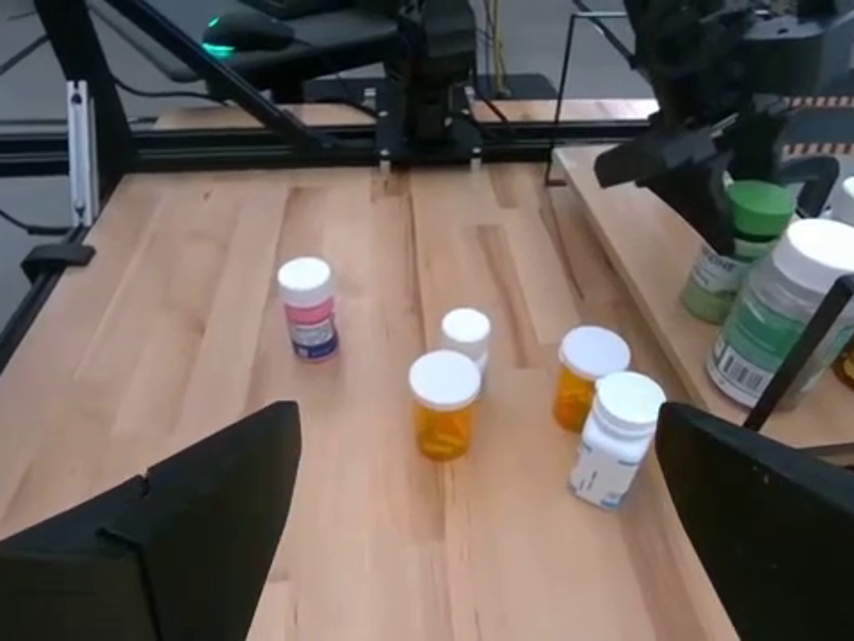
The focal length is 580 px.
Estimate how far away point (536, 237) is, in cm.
59.3
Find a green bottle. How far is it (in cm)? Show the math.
Location: (762, 203)
Opposite edges: (708, 320), (768, 183)
Size in the image = sqrt((768 - 708)**2 + (320 - 183)**2) = 150 px
True size ~ 10.6 cm
Distance = focal length * true size / size in the image = 580 * 10.6 / 150 = 41.0 cm
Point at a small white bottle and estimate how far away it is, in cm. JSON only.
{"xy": [620, 426], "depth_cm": 32.7}
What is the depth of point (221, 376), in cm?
45.0
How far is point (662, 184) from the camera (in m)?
0.39
